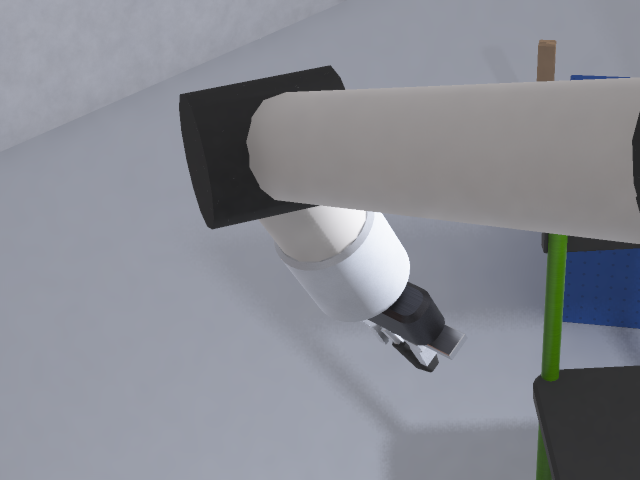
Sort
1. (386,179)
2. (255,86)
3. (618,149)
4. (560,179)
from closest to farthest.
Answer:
1. (618,149)
2. (560,179)
3. (386,179)
4. (255,86)

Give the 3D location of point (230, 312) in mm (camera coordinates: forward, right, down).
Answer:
(2814, -219, 178)

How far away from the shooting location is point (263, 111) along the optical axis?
562 millimetres

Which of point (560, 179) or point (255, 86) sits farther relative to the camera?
point (255, 86)

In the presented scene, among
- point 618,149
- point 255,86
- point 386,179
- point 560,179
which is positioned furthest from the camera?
point 255,86

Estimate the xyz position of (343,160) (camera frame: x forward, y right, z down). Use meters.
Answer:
(0.490, 0.010, -0.034)

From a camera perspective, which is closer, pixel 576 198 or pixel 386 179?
pixel 576 198

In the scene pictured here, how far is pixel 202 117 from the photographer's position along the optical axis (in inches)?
22.21

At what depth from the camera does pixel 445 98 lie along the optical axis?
0.445 m

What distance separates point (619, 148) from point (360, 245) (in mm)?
292

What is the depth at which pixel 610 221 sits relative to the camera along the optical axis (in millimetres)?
368

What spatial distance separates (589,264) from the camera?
2.590 meters

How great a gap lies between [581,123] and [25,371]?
244.9 cm

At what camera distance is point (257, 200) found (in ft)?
1.891

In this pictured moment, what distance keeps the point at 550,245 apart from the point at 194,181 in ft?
3.772

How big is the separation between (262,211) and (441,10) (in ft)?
12.793

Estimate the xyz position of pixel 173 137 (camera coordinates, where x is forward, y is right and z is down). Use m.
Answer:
(3.619, -0.461, -0.323)

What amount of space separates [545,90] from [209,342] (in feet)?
7.746

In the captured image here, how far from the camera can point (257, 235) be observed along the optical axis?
10.178 feet

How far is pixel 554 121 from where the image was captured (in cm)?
38.2

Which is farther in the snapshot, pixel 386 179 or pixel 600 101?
pixel 386 179

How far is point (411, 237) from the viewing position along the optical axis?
3.045 metres

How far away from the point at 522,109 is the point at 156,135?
3.303 metres
